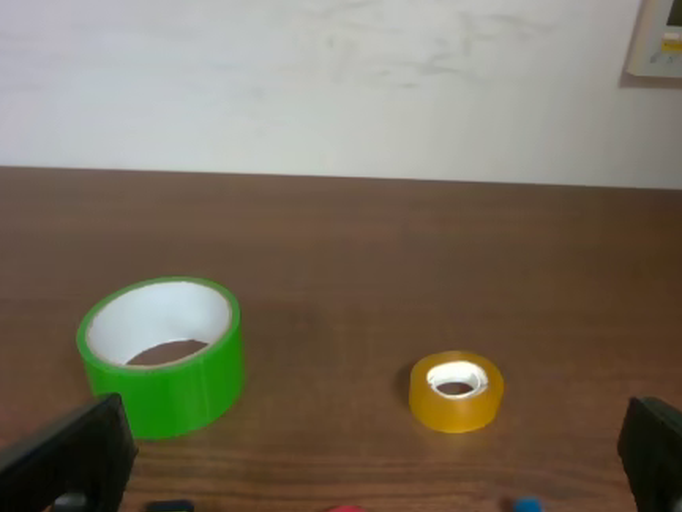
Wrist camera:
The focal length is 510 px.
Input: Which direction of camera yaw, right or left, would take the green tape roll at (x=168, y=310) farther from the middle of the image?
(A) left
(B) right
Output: B
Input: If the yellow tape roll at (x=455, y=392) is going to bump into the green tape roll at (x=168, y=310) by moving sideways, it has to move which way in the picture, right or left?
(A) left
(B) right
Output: A
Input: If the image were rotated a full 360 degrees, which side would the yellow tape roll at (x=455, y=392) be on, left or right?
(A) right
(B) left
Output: A
